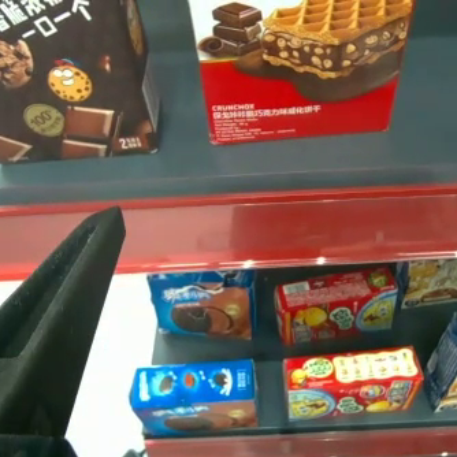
**Question:** Hooking the red box @ (352, 382) and towing it rightward across the picture would take it which way, toward the centre or away from the centre? Answer in JSON.
**Answer:** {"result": "away from the centre"}

**Question:** If this photo were printed on thin paper and viewed from the printed side, on which side would the cookie box @ (38, 63) be: right or left? Answer in JSON.
**Answer:** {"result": "left"}

